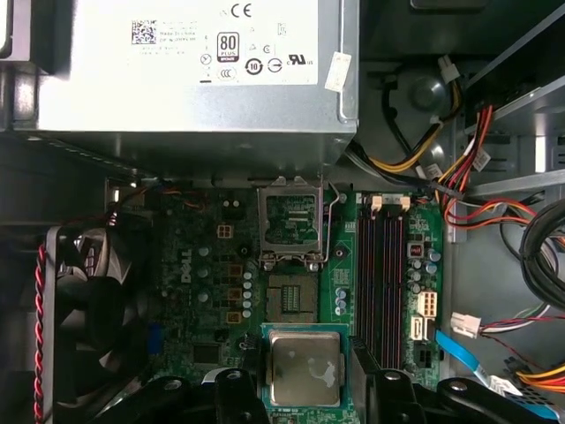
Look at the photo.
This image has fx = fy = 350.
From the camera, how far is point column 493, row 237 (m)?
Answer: 0.285 m.
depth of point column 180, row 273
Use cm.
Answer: 27.8 cm.
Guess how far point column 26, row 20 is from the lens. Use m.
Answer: 0.129 m.
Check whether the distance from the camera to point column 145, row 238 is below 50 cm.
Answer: Yes.
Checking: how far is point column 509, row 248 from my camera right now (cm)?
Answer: 28.2 cm.
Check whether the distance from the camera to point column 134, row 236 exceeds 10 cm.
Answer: Yes.
